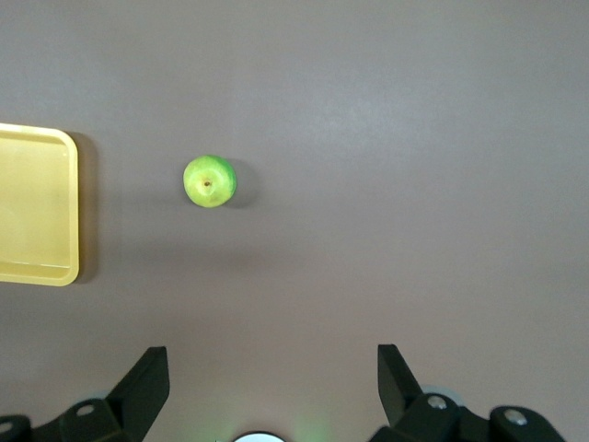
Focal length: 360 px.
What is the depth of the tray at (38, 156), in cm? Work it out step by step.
Real size ≈ 26.0 cm
Edge pixels: (39, 128), (39, 284)
Size in pixels = 284 - 128 = 156 px
Distance = focal length · real size / size in pixels = 360 · 26.0 / 156 = 60.0 cm
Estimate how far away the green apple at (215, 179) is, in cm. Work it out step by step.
Real size ≈ 7.8 cm
Edge pixels: (185, 189), (234, 173)
Size in pixels = √((234 - 185)² + (189 - 173)²) = 52 px
Distance = focal length · real size / size in pixels = 360 · 7.8 / 52 = 54.0 cm
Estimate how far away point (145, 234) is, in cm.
62.1
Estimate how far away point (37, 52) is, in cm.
56.2
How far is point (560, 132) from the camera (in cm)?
58.9
